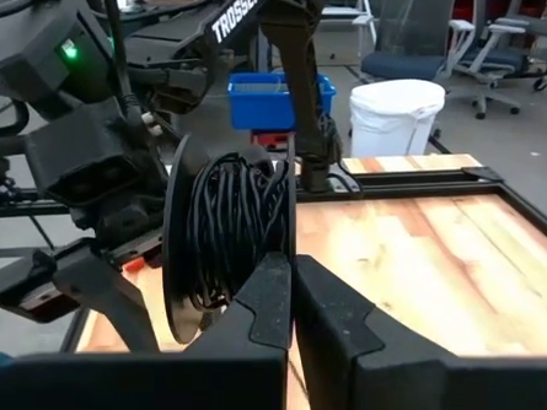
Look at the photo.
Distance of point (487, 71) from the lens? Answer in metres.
3.443 m
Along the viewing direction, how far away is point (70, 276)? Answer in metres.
0.213 m
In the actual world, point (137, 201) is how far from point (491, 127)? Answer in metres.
3.574 m
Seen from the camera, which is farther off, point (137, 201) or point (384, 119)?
point (384, 119)
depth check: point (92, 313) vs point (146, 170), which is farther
point (92, 313)
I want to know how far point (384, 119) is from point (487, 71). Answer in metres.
2.216 m
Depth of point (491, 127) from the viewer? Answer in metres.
3.243 m
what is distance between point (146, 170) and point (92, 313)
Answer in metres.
0.377 m
